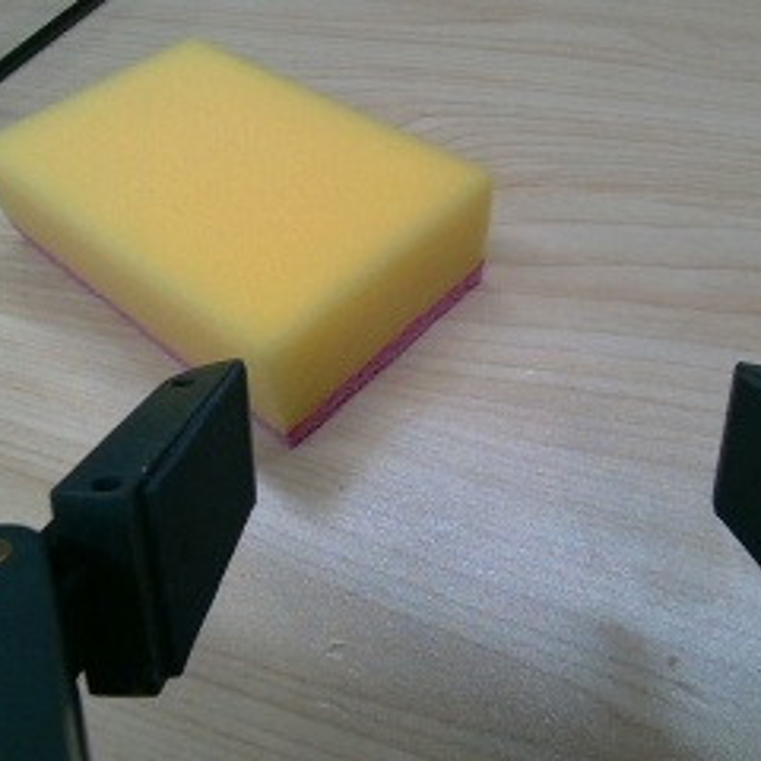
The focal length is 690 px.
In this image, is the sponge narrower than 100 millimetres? Yes.
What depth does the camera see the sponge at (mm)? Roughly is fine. 145 millimetres.
